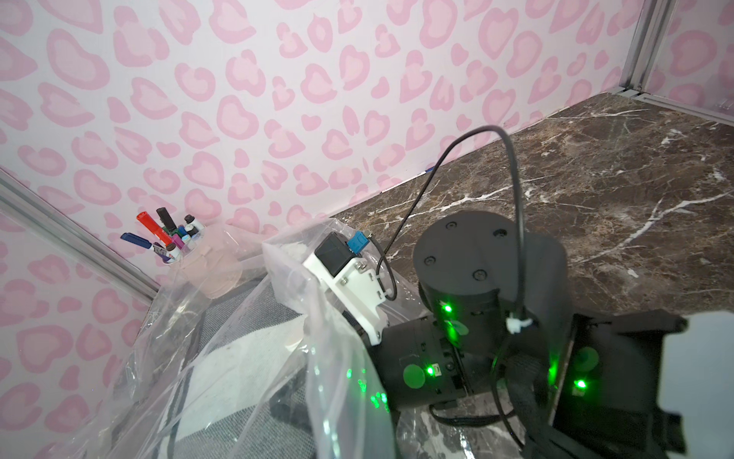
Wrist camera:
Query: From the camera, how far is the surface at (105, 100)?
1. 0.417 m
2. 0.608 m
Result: 1. 0.417 m
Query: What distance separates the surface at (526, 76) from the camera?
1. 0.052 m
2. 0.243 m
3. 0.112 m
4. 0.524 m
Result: 4. 0.524 m
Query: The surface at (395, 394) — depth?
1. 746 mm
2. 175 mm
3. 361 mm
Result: 2. 175 mm
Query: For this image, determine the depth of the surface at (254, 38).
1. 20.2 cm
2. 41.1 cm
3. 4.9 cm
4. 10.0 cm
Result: 2. 41.1 cm
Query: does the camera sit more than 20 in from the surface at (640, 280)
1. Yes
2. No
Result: 2. No
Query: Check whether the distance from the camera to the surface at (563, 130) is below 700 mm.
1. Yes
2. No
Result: 1. Yes
